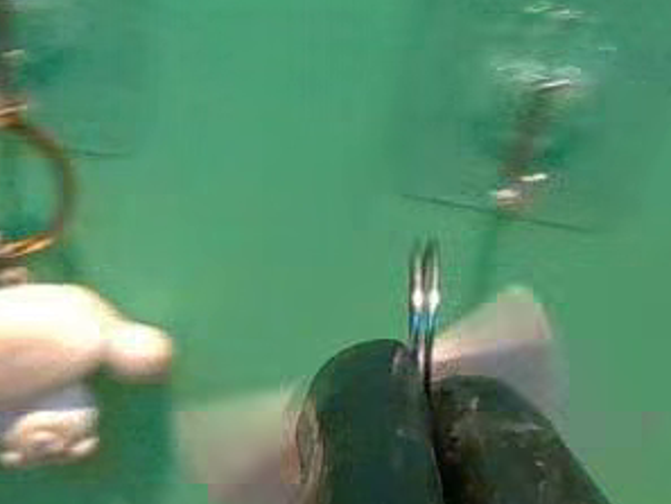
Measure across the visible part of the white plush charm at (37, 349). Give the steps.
Actual span ≈ 3.7 cm
Opposite edges: (27, 465), (43, 283)
Span in pixels = sqrt((43 - 27)^2 + (465 - 283)^2) = 183 px
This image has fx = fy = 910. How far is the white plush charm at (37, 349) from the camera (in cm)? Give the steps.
Depth = focal length * actual span / span in pixels = 910 * 3.7 / 183 = 18.4 cm
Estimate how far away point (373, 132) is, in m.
0.170
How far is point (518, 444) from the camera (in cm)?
7.7
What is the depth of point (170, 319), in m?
0.189
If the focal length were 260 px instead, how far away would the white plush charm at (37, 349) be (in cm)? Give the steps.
Depth = focal length * actual span / span in pixels = 260 * 3.7 / 183 = 5.3 cm
